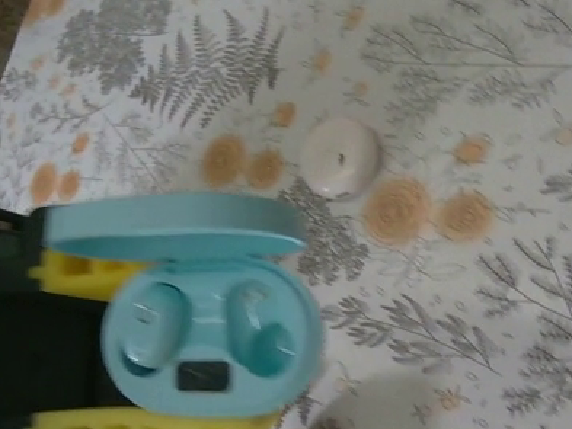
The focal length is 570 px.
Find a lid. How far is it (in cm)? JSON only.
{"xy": [175, 226], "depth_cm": 11.1}
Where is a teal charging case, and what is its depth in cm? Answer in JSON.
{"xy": [213, 332], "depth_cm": 14.3}
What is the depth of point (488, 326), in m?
0.290
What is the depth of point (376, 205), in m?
0.338
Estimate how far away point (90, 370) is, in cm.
19.1
